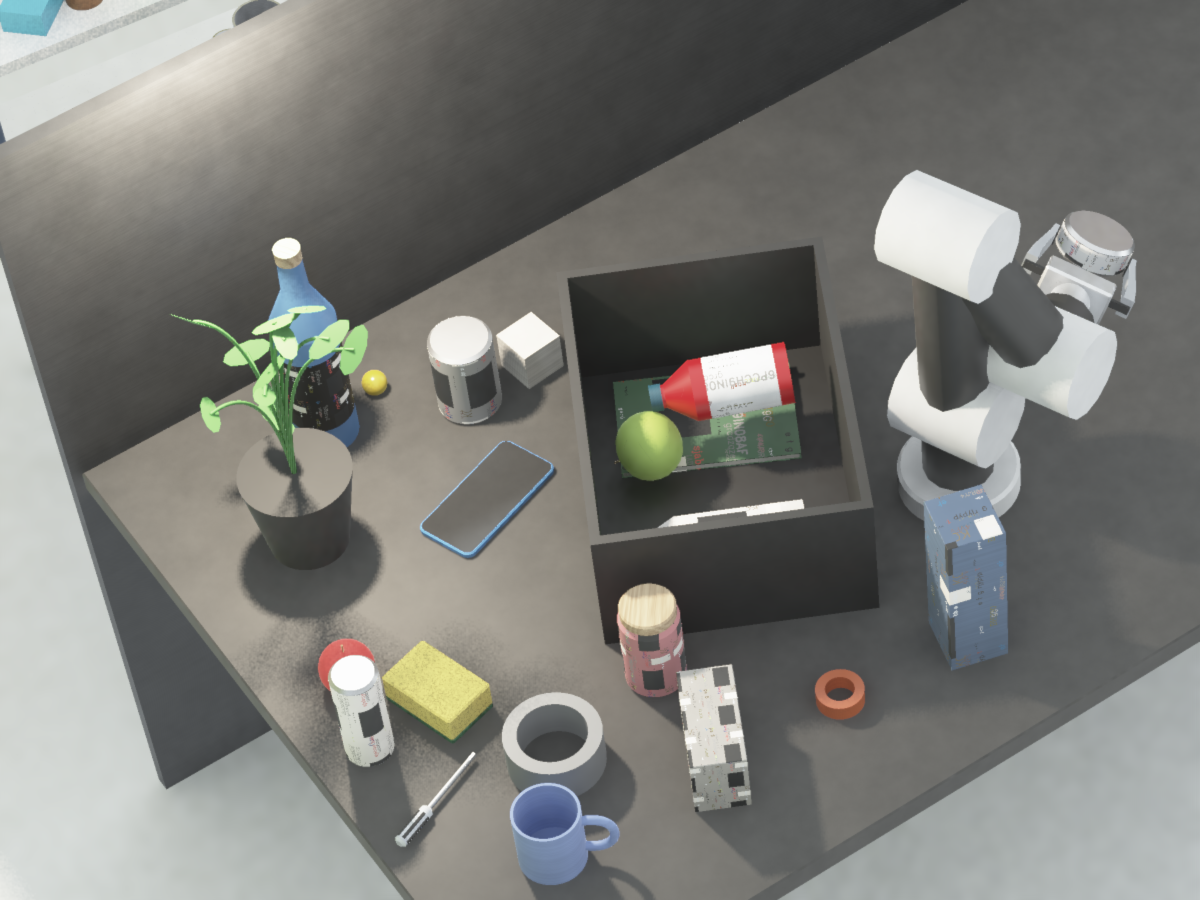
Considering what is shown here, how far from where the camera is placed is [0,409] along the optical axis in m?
5.298

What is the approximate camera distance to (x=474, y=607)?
4190mm

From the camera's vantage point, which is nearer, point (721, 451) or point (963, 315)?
point (963, 315)

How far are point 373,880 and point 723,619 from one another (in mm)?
805

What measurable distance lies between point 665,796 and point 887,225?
640 mm

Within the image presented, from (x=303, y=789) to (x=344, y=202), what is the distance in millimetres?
856

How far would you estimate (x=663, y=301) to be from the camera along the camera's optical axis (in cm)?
431.1

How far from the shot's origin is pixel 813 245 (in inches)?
167.98

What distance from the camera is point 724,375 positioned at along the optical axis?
13.800ft

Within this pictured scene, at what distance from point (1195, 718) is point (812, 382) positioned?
0.769 meters

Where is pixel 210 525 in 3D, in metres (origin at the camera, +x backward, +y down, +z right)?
(-4.303, 0.085, -0.438)

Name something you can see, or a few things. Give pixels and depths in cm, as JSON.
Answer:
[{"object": "can", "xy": [1095, 243], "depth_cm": 426.9}, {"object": "ball", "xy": [374, 382], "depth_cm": 438.7}]

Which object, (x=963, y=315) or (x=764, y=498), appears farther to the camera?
(x=764, y=498)

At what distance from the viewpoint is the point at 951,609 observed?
399.5 cm

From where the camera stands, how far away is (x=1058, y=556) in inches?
163.86

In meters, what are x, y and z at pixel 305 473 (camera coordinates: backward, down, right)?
(-4.186, 0.026, -0.323)

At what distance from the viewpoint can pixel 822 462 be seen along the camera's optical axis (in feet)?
14.031
